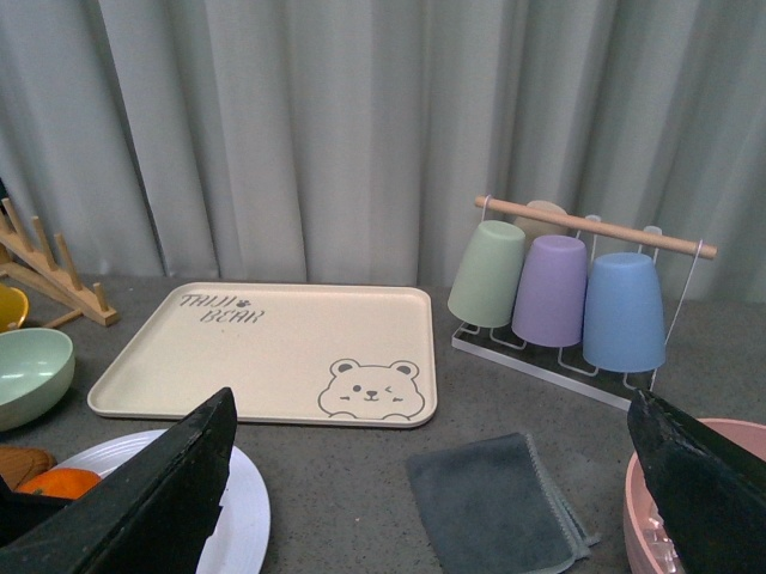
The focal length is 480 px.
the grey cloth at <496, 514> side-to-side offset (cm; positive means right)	8
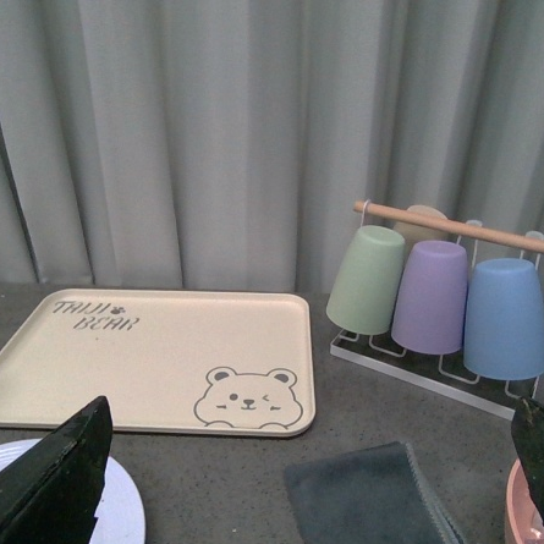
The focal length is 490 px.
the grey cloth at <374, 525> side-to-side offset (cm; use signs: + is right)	8
